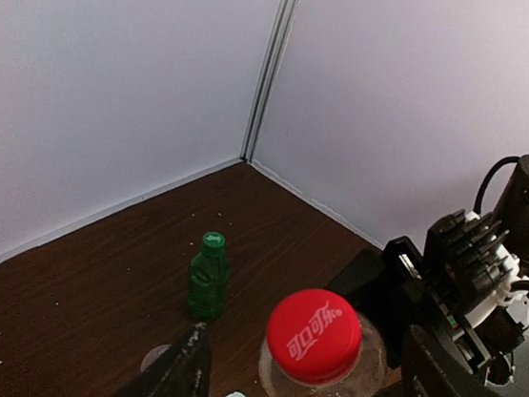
To place the green bottle at the red cap near x=315, y=335, which direction across the image would it travel, left or right?
right

Going by the image alone, is the red cap near x=315, y=335 on the right or the left of the green cap near x=213, y=248?
right

What depth direction, closer to the camera or farther from it, takes the green cap near x=213, y=248 to the red cap near x=315, y=335?
closer

